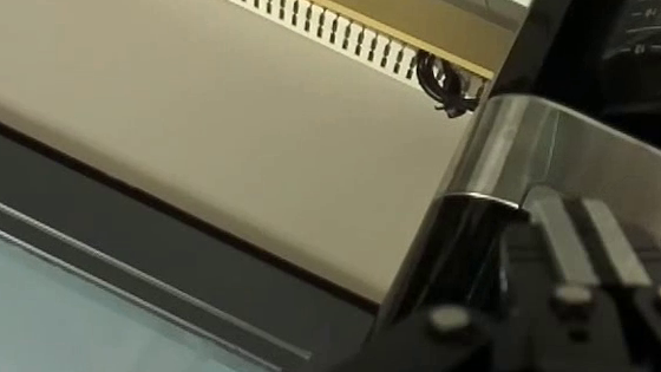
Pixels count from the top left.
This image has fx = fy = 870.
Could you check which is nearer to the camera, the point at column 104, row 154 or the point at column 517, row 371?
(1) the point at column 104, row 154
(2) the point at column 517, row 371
(2) the point at column 517, row 371
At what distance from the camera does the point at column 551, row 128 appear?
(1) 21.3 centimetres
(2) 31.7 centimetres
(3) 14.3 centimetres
(2) 31.7 centimetres
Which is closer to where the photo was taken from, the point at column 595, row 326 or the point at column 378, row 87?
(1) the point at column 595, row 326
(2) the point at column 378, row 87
(1) the point at column 595, row 326
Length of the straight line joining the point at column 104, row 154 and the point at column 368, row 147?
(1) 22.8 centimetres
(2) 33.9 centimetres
(1) 22.8 centimetres
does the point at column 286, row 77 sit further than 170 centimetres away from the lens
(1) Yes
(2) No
(2) No
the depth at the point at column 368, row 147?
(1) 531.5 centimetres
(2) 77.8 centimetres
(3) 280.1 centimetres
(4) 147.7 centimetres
(2) 77.8 centimetres
